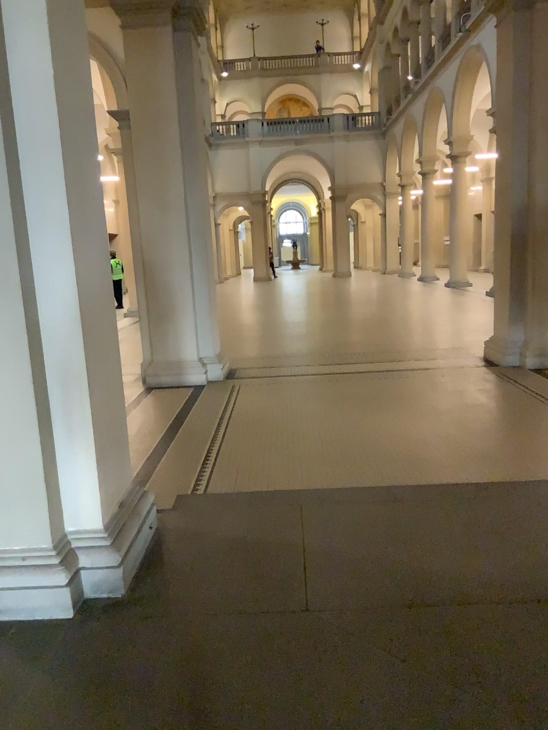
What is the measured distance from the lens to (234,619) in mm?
2514

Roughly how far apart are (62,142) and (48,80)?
0.24 metres

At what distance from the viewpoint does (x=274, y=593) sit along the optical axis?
8.84ft

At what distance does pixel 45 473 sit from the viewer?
8.61 feet

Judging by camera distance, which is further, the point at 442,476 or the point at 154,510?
the point at 442,476

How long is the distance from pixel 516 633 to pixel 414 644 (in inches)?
16.0

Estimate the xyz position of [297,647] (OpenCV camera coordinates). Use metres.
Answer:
(0.09, 1.11, 2.31)

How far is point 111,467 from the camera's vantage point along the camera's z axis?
9.69 feet

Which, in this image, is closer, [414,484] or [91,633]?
[91,633]

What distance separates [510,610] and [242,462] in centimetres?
229

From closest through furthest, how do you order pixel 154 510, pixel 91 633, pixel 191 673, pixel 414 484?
pixel 191 673 < pixel 91 633 < pixel 154 510 < pixel 414 484

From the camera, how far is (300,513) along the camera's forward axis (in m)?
3.50

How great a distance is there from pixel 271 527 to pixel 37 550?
1.23 m

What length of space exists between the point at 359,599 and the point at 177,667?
0.82 meters

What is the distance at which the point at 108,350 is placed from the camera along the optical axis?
2.95 meters

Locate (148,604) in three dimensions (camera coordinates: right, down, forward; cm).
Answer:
(-55, 109, 266)

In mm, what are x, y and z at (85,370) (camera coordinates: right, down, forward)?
(-845, 62, 2738)

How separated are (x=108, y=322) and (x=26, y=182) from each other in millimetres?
775

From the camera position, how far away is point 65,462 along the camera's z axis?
2.72 m

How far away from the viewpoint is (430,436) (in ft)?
15.1

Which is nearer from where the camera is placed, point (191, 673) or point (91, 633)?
point (191, 673)

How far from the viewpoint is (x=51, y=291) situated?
2537mm

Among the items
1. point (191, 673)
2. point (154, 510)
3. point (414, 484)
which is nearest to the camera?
point (191, 673)
